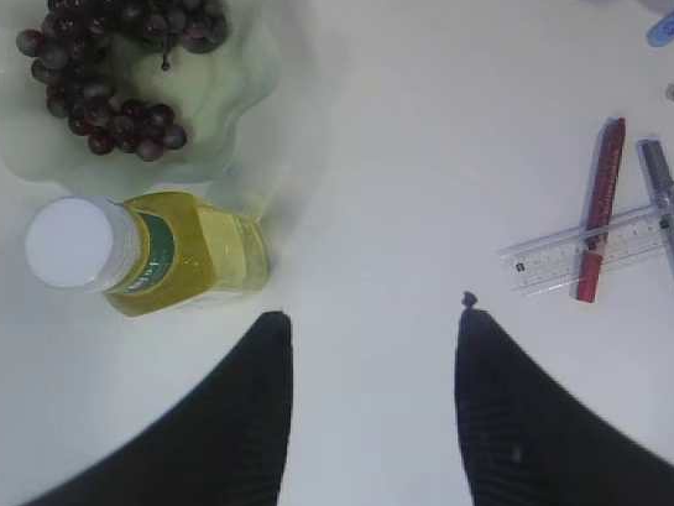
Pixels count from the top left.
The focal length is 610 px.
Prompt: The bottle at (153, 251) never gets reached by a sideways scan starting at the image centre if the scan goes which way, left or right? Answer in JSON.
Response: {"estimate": "right"}

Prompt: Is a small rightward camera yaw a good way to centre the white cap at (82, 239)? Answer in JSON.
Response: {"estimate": "no"}

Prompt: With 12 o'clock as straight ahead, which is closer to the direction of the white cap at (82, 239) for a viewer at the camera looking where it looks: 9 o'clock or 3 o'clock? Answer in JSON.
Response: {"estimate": "9 o'clock"}

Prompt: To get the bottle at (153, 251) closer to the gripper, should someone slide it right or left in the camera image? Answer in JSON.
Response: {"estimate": "right"}

